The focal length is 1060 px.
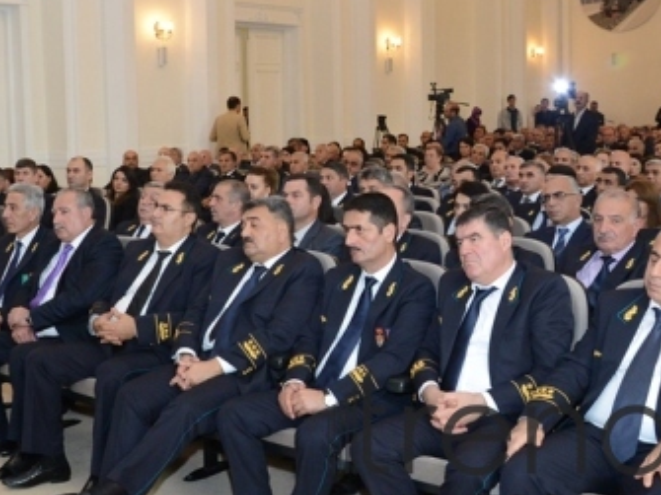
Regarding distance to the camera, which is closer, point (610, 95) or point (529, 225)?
point (529, 225)

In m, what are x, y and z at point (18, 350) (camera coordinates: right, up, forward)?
(-1.37, -0.45, 4.59)

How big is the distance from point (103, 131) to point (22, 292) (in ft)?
24.9

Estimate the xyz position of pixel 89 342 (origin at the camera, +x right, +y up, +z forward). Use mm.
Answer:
(-1093, -431, 4761)

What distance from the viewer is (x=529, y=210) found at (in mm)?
7206

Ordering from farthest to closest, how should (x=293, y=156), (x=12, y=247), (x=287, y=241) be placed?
(x=293, y=156)
(x=12, y=247)
(x=287, y=241)

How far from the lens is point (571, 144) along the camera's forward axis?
1749 centimetres

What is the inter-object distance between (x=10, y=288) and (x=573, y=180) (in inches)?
117

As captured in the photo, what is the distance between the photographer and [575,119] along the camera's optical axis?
60.3 ft

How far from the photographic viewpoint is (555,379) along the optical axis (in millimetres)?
3498

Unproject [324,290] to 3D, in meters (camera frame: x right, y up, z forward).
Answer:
(-0.03, -0.17, 4.22)

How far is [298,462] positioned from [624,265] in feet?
6.15

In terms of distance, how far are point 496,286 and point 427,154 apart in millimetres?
7521

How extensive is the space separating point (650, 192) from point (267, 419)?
106 inches

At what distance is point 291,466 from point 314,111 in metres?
11.7

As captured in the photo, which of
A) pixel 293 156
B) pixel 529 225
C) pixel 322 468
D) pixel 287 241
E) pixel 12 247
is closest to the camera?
pixel 322 468

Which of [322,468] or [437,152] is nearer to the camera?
[322,468]

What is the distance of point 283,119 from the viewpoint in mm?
15922

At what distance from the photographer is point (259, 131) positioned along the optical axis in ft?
50.8

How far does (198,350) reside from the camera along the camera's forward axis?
14.3 ft

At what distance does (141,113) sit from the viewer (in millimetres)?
12767

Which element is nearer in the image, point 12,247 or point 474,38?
point 12,247

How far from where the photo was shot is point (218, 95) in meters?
13.5
